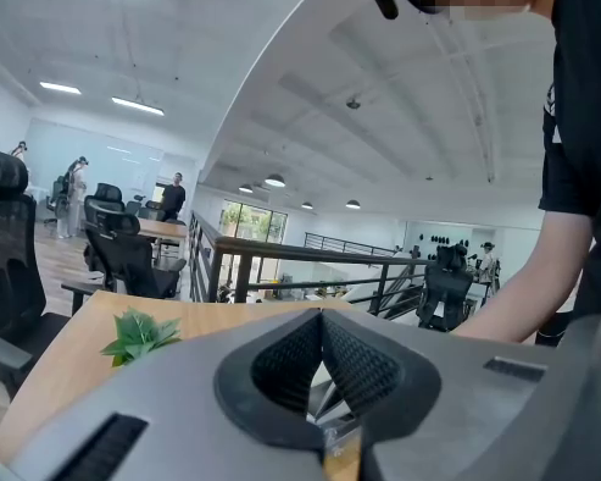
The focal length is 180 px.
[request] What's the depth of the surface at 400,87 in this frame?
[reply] 83.9 inches
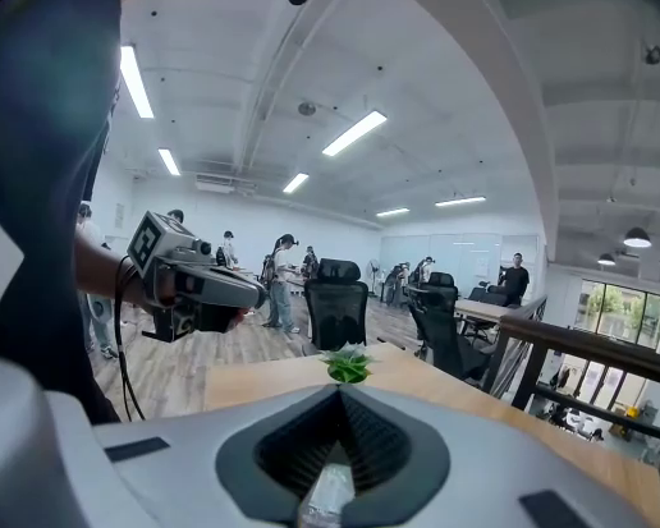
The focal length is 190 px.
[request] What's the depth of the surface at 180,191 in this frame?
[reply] 164.6 inches
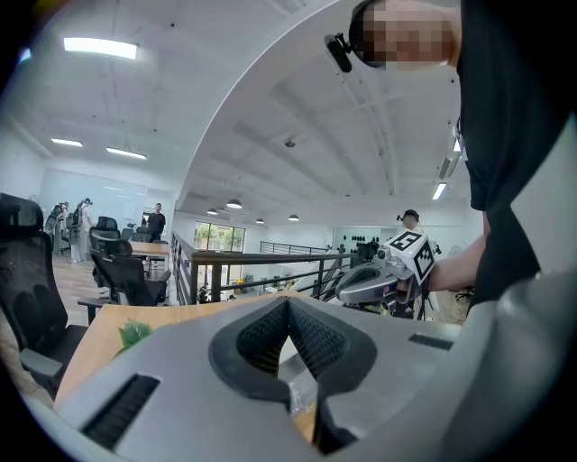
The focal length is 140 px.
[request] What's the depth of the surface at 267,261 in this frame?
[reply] 42.8 inches
